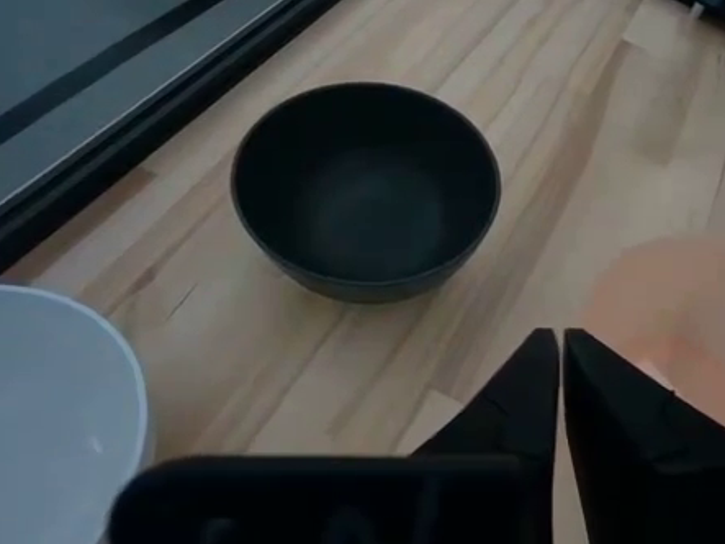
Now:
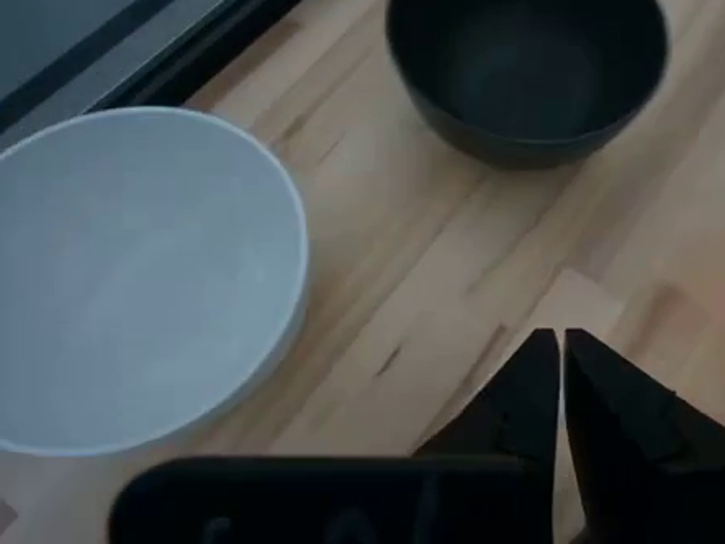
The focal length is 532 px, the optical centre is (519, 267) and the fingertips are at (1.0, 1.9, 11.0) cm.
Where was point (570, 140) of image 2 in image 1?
[422, 275]
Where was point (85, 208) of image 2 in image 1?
out of view
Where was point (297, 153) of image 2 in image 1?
[145, 308]
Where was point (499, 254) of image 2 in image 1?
[364, 385]
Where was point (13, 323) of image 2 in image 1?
out of view
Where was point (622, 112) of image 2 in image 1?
[466, 243]
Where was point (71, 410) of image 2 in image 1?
out of view
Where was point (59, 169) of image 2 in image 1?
out of view
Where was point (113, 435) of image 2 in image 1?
out of view
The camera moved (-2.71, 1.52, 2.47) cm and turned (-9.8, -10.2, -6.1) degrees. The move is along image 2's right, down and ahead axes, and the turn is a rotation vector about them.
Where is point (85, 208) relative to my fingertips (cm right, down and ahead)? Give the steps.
Same point in image 1: out of view, so can't triangulate
Depth ≈ 25.5 cm
Right of the camera ≈ -21.1 cm
Down from the camera ≈ -2.9 cm
From the fingertips = (right, down, depth) - fingertips = (-21.1, -2.9, 25.5) - (1.0, 1.9, 11.0) = (-22.1, -4.8, 14.5) cm
Between the fingers? no
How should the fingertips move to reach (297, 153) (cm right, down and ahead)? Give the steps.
Same point in image 1: (145, 308)
Lens distortion: small
With the camera's turn undone = (145, 308) rotated by (9.8, 10.2, 6.1) degrees = (273, 185)
Disparity in y = 185 - 153 = 32 px
Pixels from centre = 185 - 267 = -82 px
Depth = (focal length * move down - pixels from centre * move ahead) / disparity = (532 * 1.52 - (-82) * 2.47) / 32 = (808.64 - (-202.54)) / 32 = 1011.18 / 32 = 31.6 cm
Right of the camera = (x - centre x) * depth / focal length = (297 - 519) * 31.6 / 532 = -13.2 cm
Down from the camera = (y - centre y) * depth / focal length = (153 - 267) * 31.6 / 532 = -6.8 cm
From the fingertips = (right, down, depth) - fingertips = (-13.2, -6.8, 31.6) - (1.0, 1.9, 11.0) = (-14.2, -8.7, 20.6) cm
Between the fingers? no
